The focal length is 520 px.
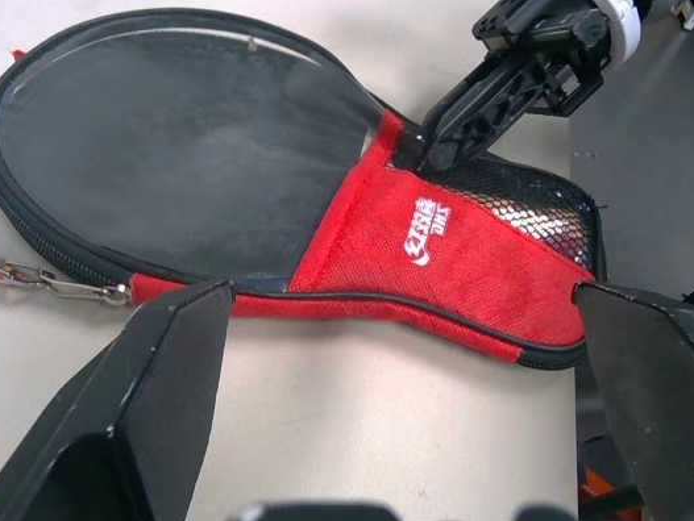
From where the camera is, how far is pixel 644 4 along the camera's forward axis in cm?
22.3

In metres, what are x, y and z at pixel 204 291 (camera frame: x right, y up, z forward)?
(-0.025, -0.005, 0.092)

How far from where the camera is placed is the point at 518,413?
204 millimetres

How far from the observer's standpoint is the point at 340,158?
0.236m

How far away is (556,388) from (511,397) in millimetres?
22

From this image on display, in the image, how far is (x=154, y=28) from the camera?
237 millimetres

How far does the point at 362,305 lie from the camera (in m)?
0.200

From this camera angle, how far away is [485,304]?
0.695ft

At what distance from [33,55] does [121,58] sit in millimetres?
34

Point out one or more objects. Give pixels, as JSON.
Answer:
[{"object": "mesh pocket", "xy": [535, 205]}]

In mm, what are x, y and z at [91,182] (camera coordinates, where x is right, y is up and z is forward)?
(-93, 29, 191)

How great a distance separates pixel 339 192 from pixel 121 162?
86 mm

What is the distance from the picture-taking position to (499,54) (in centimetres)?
23.2

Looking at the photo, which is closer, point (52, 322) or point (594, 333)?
point (594, 333)

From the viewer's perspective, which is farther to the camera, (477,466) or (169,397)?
(477,466)

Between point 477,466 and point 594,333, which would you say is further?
point 477,466

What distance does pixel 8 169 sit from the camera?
0.183m

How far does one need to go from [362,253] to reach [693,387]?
0.489 ft
